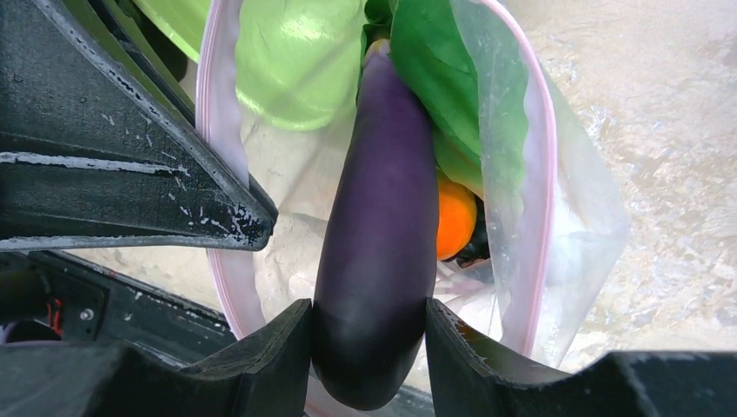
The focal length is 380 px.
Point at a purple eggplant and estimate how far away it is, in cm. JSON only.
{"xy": [378, 217], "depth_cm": 13.9}
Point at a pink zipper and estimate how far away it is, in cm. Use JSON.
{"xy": [550, 174], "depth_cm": 12.8}
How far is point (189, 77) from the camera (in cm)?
43.2
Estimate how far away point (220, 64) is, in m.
0.114
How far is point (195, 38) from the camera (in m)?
0.365
